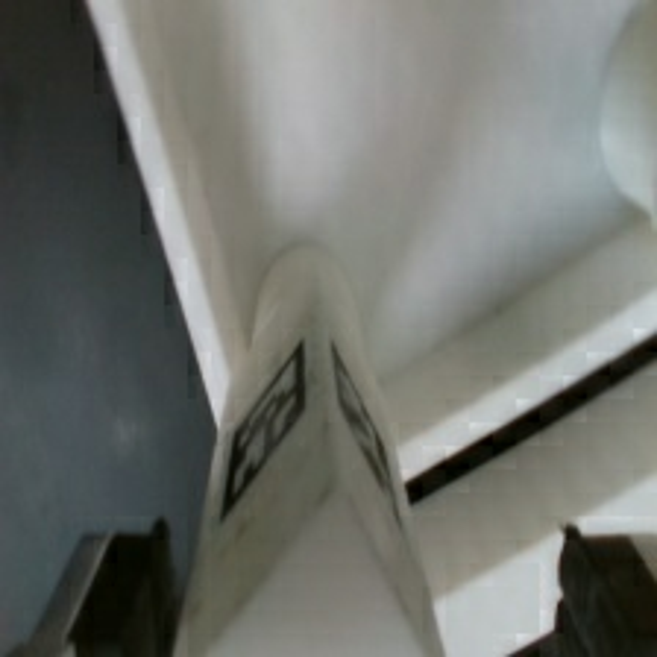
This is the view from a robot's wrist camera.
Depth comparison between the surface at x=397, y=588 and the surface at x=104, y=86: which is farther?
a: the surface at x=104, y=86
b: the surface at x=397, y=588
=> a: the surface at x=104, y=86
Depth estimate for the surface at x=218, y=63, please.
a: 133mm
b: 36mm
c: 69mm
=> a: 133mm
The surface at x=24, y=356 — depth?
a: 208mm
b: 146mm
=> b: 146mm
Would the surface at x=444, y=168 be more than 110mm from the camera in this shot?
a: Yes
b: No
=> a: Yes
Compute the depth of the surface at x=24, y=115 in camera coordinates.
a: 33mm
b: 133mm
c: 270mm
d: 66mm
=> b: 133mm
So how far is the surface at x=104, y=86 from the surface at x=397, y=588?
a: 116mm
b: 63mm
=> a: 116mm
Please compute the straight-line distance between the surface at x=83, y=347 and the surface at x=218, y=63.
a: 129mm
b: 67mm
c: 35mm
d: 18mm
=> b: 67mm
is the surface at x=83, y=347 further away than 88mm from cam
a: Yes
b: No
=> a: Yes
